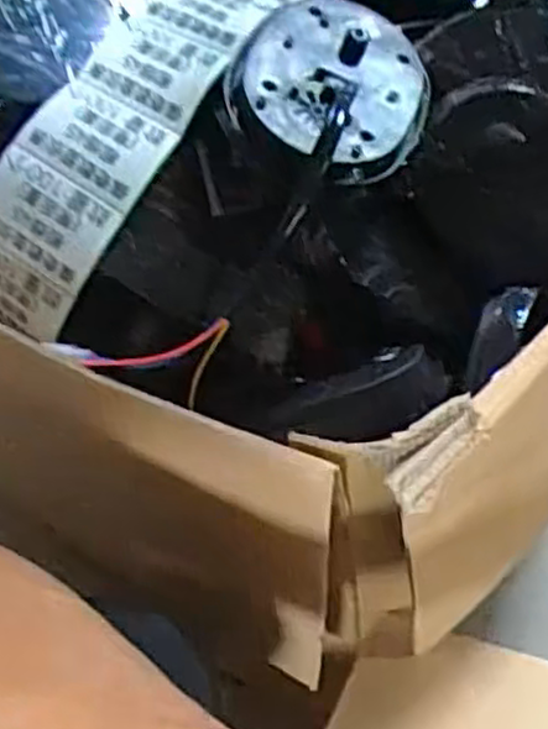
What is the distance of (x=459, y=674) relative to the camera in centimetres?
57.5

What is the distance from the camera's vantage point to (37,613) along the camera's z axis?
0.35 meters

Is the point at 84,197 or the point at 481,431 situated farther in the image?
the point at 84,197

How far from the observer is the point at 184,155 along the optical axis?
0.60 meters

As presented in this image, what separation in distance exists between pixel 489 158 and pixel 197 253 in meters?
0.21

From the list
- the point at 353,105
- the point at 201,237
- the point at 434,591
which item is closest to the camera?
the point at 434,591

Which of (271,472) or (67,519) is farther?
(67,519)

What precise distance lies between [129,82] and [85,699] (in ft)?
1.36

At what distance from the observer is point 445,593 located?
0.51m

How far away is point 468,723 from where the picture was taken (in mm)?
567

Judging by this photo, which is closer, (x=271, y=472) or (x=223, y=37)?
(x=271, y=472)

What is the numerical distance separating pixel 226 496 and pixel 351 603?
7.73 inches

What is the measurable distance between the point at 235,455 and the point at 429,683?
0.24 m

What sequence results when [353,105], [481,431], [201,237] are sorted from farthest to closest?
[201,237] → [353,105] → [481,431]

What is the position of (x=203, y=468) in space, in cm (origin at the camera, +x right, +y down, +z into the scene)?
(-3.5, 5.2, 45.7)

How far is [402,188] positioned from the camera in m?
0.62

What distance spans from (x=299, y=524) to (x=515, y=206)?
11.90 inches

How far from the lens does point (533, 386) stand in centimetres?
43.8

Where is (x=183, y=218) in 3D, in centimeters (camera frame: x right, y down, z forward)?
(-5.9, -9.6, 61.0)

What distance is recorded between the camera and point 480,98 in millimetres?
605

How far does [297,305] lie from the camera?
62.0cm

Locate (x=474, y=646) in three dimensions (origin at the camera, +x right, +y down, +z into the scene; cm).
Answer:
(12.8, 18.1, 58.1)

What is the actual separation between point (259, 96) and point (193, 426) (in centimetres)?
21.5
